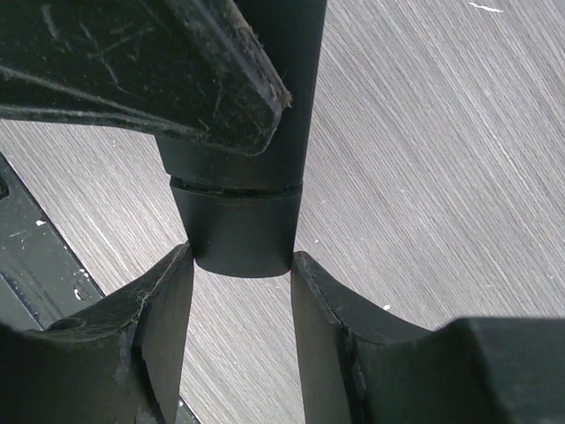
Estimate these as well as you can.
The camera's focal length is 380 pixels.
Give me the range from the camera to point (224,124).
[1] 5 inches
[2] 1 inch
[3] 3 inches
3
Estimate the distance from the camera to point (516,180).
[1] 20 inches
[2] 5 inches
[3] 12 inches
[4] 8 inches
3
Which has more distance from the camera: point (485,207) or point (155,126)?
[1] point (155,126)
[2] point (485,207)
2
Give the 3D distance separating point (326,252) and point (155,126).
[1] 10 inches
[2] 19 inches
1
What's the depth to point (326,252)?
[1] 6 inches
[2] 1 inch
[3] 12 inches
[4] 3 inches
3
What distance is point (423,126) from the camera at?
[1] 12 inches
[2] 8 inches
1
Estimate how far from the lens point (440,78) is.
[1] 12 inches
[2] 6 inches
1
How far is point (485,207) from point (423,126)?
[1] 7 inches
[2] 14 inches
[3] 3 inches
[4] 2 inches
3
